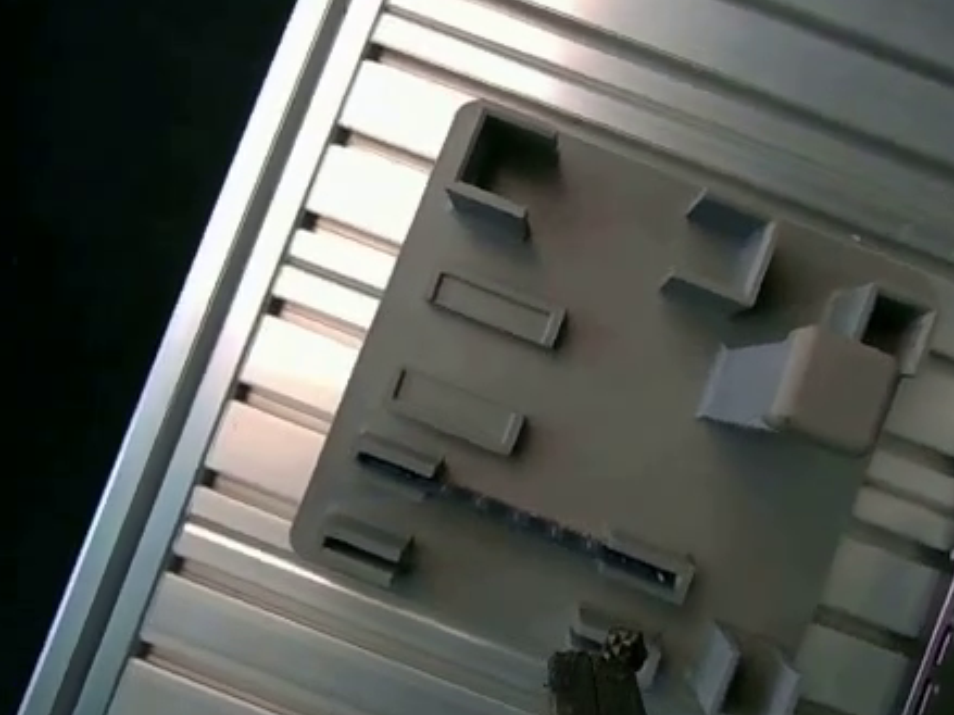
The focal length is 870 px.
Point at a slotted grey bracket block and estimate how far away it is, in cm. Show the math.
Location: (822, 387)
Edges: (788, 432), (813, 326)
Span in the image = √((813 − 788)² + (432 − 326)²) = 109 px
Physical span ≈ 2.9 cm
Distance = focal length × physical span / span in the image = 870 × 2.9 / 109 = 23.1 cm
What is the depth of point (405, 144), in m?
0.38
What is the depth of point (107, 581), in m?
0.37
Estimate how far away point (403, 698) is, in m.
0.37
